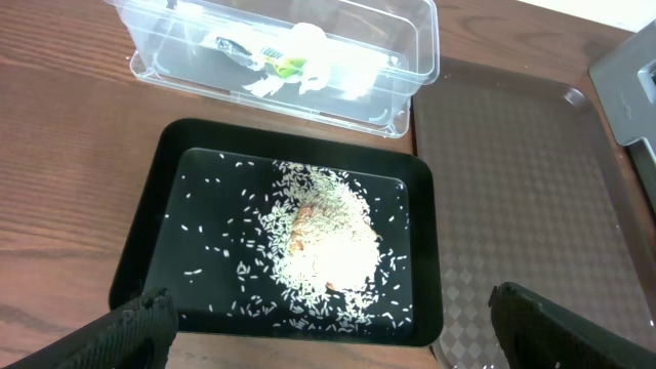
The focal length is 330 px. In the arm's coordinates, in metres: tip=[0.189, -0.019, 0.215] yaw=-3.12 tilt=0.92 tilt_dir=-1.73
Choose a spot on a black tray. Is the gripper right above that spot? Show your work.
Black tray: pixel (203, 147)
Spot straight below the gripper: (269, 330)
Error right in the picture ≈ -0.082 m
Error up in the picture ≈ 0.175 m
Picture right, in the arm's axes = (cos(yaw), sin(yaw)) = (cos(-3.12), sin(-3.12)) = (-1.000, -0.022)
Picture up, in the arm's axes = (-sin(yaw), cos(yaw)) = (0.022, -1.000)
Move = error right × picture right + error up × picture up = -0.082 × (-1.000, -0.022) + 0.175 × (0.022, -1.000) = (0.086, -0.173) m
Goal = tip + move = (0.189, -0.019) + (0.086, -0.173) = (0.275, -0.192) m
Distance to move = √(0.086² + (-0.173)²) = 0.193 m
Lined up (within 0.02 m)? 0.193 ≥ 0.02, so no
